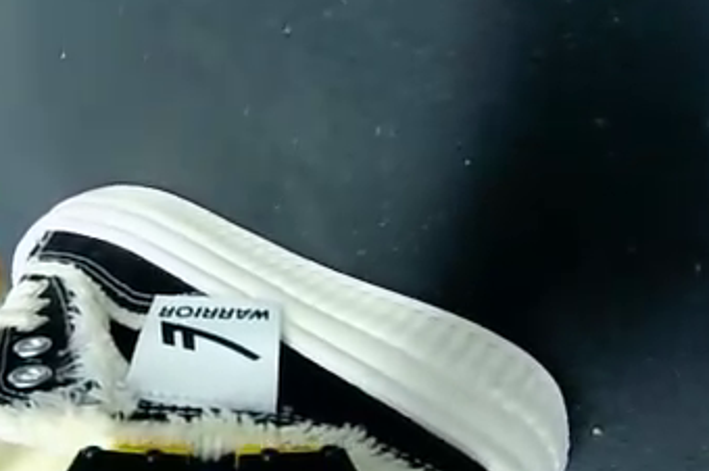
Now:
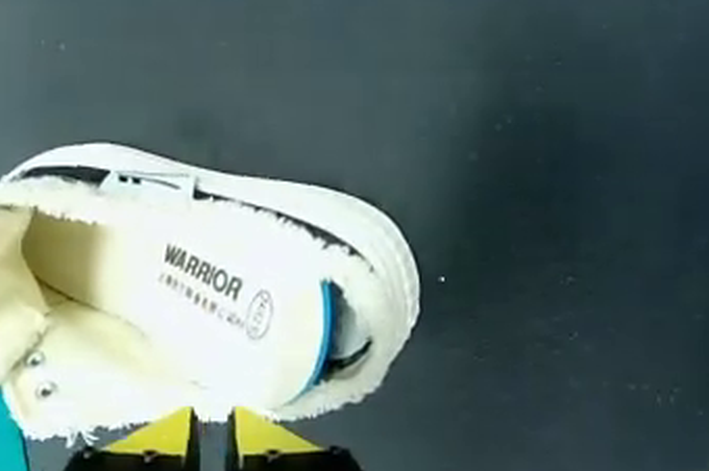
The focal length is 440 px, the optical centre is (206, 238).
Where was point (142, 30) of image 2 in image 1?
[153, 29]
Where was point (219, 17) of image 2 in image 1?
[261, 3]
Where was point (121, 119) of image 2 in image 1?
[157, 155]
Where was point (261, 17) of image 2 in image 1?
[330, 1]
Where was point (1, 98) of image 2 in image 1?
[16, 117]
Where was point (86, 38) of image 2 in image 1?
[87, 44]
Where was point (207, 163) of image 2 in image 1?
[275, 227]
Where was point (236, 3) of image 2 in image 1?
out of view
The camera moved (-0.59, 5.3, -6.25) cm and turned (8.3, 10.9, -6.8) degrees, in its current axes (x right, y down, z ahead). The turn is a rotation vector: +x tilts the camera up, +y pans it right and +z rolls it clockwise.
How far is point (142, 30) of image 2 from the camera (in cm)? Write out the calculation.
Match in image 1: (153, 29)
Lens distortion: too large to triangulate
Depth ≈ 21.5 cm
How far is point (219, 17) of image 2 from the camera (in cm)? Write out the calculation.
Match in image 1: (261, 3)
Lens distortion: too large to triangulate
Depth ≈ 18.4 cm
